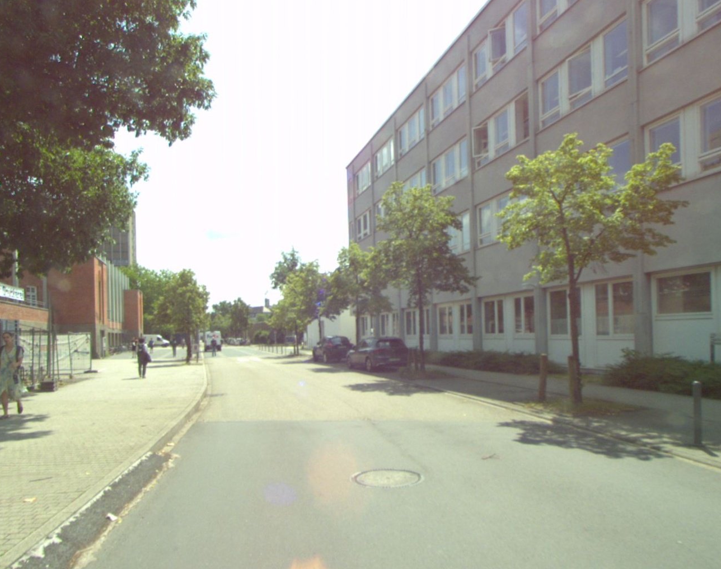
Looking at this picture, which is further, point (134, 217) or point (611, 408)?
point (134, 217)

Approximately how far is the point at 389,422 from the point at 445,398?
4.06 metres

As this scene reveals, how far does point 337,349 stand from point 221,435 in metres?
20.1

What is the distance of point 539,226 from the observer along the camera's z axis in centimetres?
1051

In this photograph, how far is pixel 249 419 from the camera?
32.9 ft

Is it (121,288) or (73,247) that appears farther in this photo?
(121,288)

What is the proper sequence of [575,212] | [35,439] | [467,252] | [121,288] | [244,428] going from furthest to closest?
[121,288] > [467,252] > [575,212] > [244,428] > [35,439]

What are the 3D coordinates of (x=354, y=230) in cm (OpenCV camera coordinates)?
(-92, -442, 4387)

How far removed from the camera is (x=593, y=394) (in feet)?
40.9

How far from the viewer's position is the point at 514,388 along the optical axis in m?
14.3

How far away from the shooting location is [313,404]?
12.0 metres

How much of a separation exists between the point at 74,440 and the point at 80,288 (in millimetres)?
39725

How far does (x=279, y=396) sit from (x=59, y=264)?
10.0 m

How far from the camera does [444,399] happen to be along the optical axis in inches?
503

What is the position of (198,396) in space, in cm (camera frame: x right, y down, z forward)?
(-455, 309, 1346)

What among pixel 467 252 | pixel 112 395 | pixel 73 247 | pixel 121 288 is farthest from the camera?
pixel 121 288

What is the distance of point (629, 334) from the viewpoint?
16.5m

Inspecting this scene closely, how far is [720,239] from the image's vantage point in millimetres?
13620

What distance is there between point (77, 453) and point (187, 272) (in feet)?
88.6

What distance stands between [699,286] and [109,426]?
603 inches

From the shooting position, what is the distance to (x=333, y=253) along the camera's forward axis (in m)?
27.4

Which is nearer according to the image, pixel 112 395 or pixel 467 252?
pixel 112 395

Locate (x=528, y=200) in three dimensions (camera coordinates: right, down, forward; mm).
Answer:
(3037, -1513, 10032)
